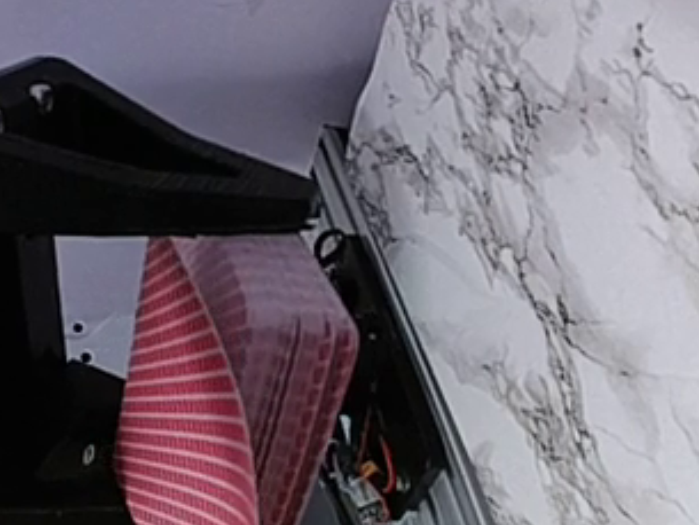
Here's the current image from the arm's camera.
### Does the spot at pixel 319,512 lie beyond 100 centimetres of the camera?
No

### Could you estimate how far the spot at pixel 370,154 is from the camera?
55.1 centimetres

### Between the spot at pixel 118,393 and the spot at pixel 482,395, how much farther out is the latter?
19.3 centimetres

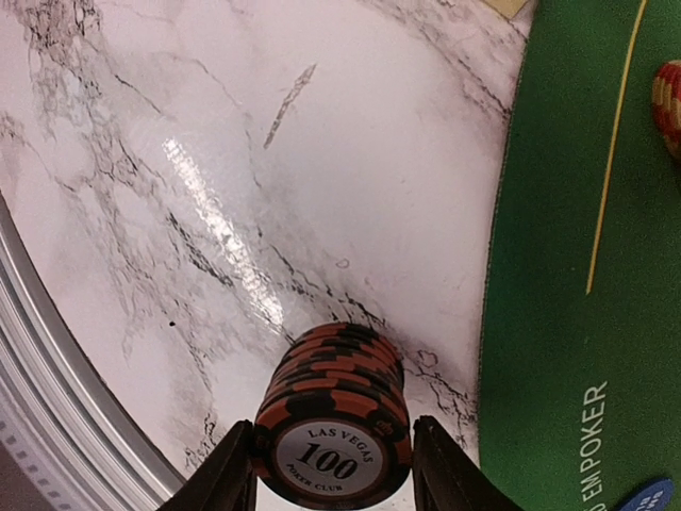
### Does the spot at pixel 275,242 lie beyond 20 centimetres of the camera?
No

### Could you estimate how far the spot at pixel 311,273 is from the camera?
10.8 centimetres

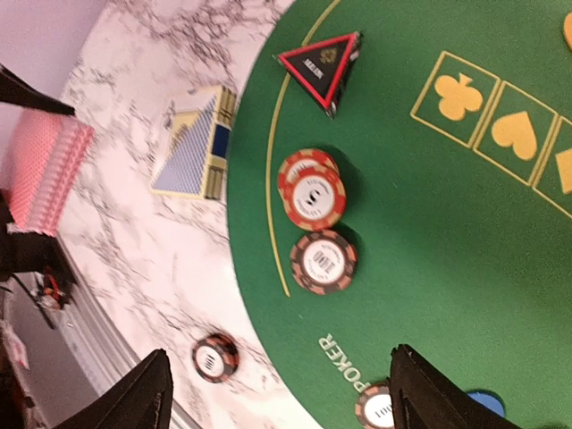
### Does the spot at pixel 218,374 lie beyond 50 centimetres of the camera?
No

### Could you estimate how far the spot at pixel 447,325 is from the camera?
16.0 centimetres

